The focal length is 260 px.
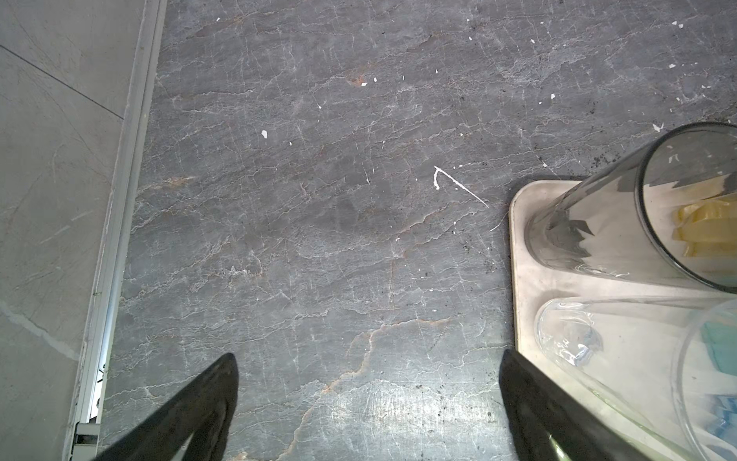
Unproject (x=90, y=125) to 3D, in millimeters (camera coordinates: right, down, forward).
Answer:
(-354, -125, 334)

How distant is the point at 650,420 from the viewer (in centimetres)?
13.7

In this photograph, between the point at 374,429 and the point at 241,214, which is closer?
the point at 374,429

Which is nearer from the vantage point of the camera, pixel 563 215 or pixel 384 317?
pixel 563 215

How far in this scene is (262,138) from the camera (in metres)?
0.307

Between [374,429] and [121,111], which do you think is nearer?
[374,429]

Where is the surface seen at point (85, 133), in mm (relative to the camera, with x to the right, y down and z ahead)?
(-355, -113, 330)

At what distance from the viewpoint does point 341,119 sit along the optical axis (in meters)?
0.304

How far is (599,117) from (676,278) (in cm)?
22.8

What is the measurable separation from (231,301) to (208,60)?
28.1cm

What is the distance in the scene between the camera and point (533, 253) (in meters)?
0.258

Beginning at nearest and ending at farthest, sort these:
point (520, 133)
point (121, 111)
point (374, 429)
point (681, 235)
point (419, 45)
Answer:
point (681, 235)
point (374, 429)
point (520, 133)
point (419, 45)
point (121, 111)

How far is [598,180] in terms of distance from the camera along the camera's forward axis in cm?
17.0

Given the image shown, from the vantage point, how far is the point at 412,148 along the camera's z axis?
293mm

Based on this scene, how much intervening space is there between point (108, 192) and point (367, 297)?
0.378m

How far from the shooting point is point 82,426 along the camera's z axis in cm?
29.3

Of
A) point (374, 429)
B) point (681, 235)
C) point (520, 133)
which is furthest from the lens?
point (520, 133)

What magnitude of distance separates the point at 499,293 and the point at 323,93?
285mm

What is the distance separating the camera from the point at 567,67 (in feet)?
0.969

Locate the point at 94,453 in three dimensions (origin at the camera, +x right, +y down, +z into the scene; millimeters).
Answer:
(-283, 215, 285)

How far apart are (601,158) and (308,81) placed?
1.112ft

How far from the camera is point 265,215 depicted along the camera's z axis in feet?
0.965

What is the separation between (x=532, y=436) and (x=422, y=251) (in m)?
0.199
